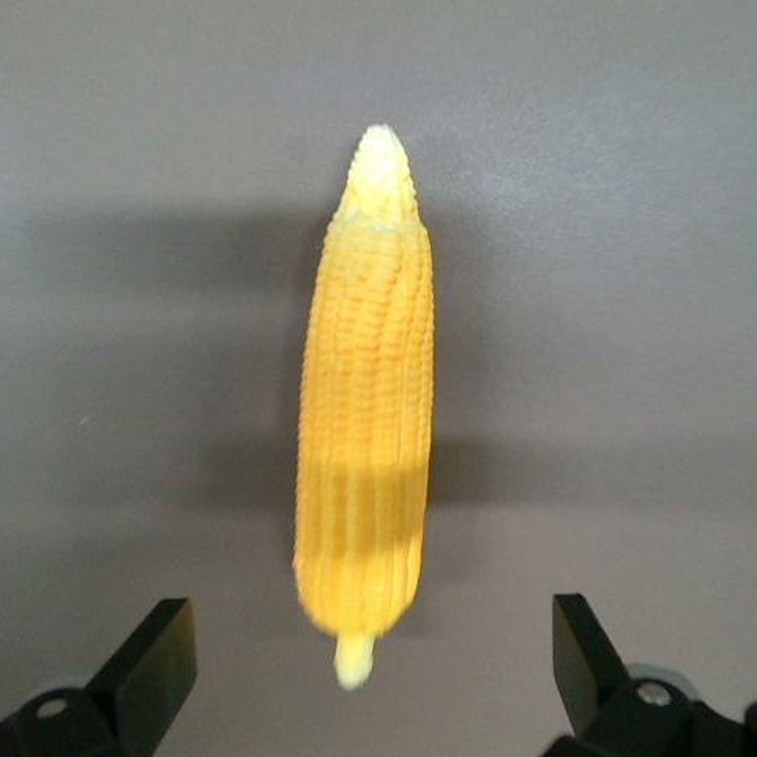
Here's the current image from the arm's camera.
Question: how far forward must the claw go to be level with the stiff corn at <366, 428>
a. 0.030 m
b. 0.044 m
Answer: b

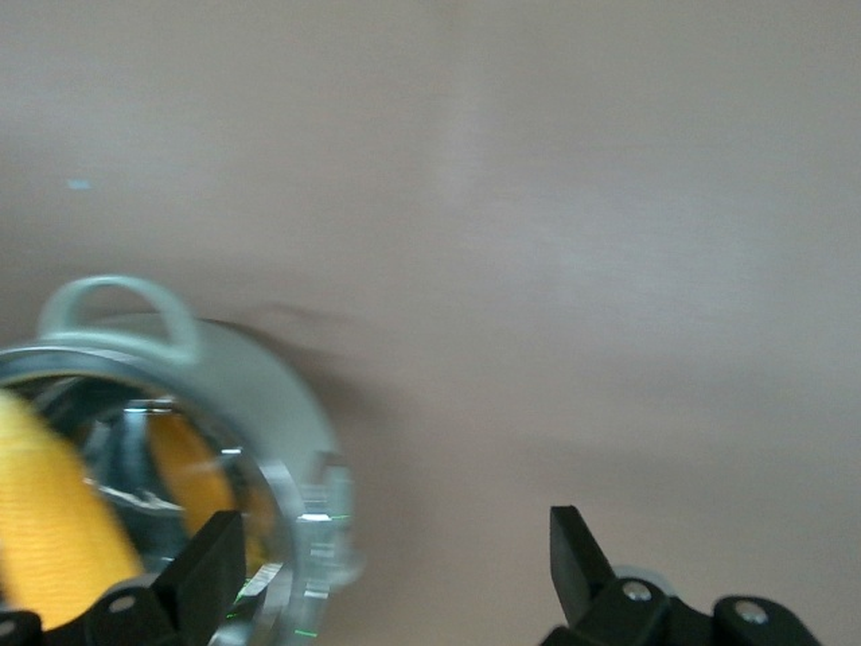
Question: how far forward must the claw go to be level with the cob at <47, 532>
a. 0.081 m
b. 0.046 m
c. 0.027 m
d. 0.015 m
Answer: a

